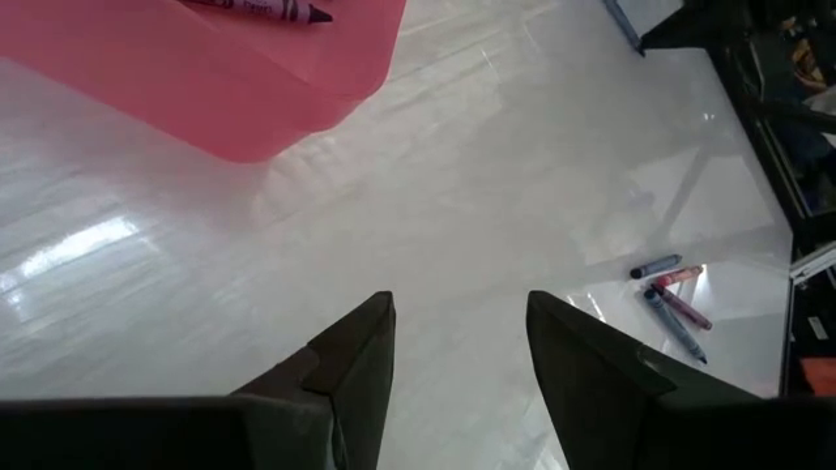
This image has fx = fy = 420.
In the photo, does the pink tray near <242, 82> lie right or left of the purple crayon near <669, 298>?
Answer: left
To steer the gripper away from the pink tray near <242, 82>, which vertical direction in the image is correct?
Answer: down
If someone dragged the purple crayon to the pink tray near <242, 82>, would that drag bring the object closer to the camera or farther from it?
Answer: closer
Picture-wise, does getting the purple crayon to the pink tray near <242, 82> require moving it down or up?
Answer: up
